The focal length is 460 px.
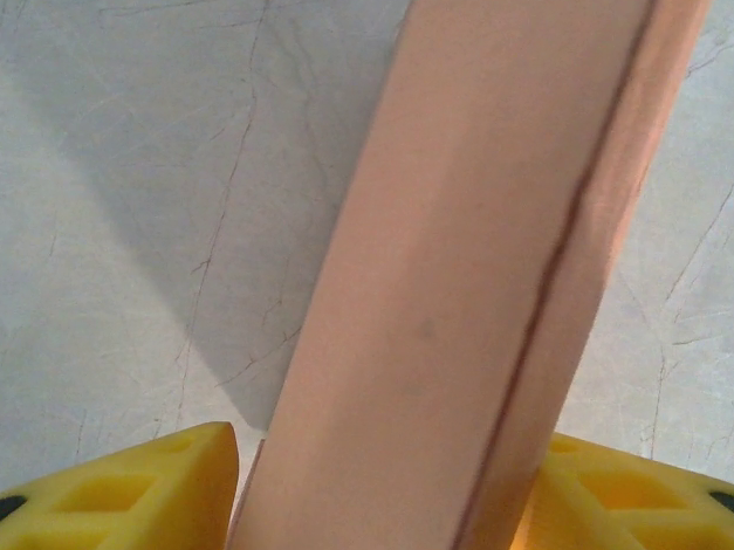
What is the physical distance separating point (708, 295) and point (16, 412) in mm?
263

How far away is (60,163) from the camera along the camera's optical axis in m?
0.156

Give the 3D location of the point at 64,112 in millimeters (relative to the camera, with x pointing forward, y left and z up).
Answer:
(155, 104, 56)

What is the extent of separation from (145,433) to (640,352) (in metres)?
0.190

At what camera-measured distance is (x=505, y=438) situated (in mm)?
62

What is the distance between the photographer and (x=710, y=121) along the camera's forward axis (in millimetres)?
176

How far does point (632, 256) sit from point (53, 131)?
216mm

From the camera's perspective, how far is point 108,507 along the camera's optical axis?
0.071 metres

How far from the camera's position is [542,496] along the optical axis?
0.229 feet

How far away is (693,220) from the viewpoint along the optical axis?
178 millimetres

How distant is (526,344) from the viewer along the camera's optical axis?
6.1 centimetres

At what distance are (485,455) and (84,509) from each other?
5.8cm

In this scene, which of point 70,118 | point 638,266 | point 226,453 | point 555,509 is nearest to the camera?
point 555,509

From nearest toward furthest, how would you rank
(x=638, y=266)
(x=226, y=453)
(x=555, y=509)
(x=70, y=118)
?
(x=555, y=509) < (x=226, y=453) < (x=70, y=118) < (x=638, y=266)

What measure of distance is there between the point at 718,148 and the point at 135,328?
22.9 centimetres

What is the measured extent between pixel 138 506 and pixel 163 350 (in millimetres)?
110

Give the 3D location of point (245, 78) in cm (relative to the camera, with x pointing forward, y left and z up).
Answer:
(16.0, 4.3, 6.9)

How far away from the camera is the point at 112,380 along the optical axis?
0.535 ft

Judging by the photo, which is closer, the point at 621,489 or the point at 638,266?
the point at 621,489

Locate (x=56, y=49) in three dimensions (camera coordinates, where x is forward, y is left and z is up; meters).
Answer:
(0.154, 0.106, 0.077)

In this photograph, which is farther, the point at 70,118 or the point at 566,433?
the point at 566,433

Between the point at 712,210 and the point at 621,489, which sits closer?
the point at 621,489

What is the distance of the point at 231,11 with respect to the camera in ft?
0.518
